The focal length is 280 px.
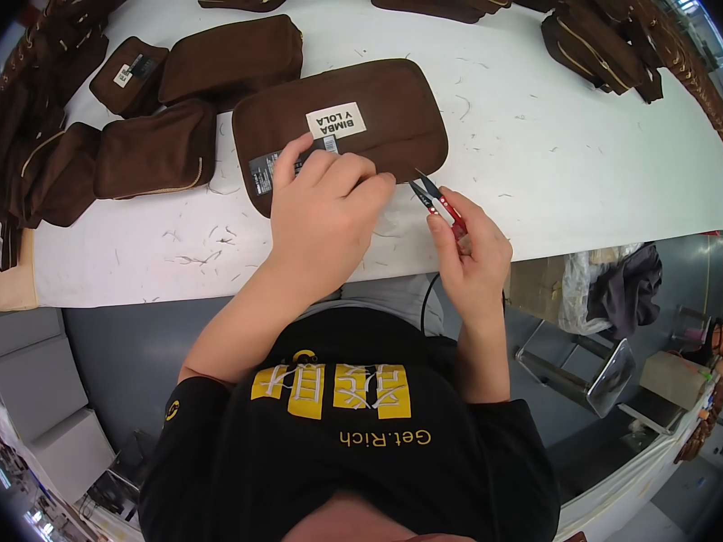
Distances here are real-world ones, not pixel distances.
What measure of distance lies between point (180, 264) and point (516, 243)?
455mm

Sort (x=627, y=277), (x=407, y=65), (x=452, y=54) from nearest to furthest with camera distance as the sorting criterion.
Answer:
(x=407, y=65) → (x=452, y=54) → (x=627, y=277)

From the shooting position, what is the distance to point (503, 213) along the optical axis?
1.084ft

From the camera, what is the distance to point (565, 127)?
0.32 metres

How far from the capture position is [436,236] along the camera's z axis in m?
0.25

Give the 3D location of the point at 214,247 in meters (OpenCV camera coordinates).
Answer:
(-0.185, -0.029, 0.317)

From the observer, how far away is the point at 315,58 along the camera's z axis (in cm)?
30.4

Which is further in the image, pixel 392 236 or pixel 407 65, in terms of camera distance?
pixel 392 236

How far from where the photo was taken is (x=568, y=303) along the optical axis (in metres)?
0.47

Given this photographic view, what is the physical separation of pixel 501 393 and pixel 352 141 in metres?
0.36

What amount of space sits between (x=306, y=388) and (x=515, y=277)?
719 millimetres

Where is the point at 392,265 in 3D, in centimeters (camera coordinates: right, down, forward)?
(3.7, -0.6, 32.7)

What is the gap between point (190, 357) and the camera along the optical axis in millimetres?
283

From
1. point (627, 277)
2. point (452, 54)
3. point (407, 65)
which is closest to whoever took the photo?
point (407, 65)

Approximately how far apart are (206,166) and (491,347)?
408 millimetres

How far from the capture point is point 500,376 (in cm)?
31.8

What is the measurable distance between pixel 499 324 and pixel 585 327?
1.264 ft

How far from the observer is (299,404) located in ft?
0.75

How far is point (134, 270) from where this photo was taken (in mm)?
316

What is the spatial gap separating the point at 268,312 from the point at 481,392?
0.27 metres

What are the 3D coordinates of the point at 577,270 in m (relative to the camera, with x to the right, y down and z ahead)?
(0.453, -0.001, 0.456)
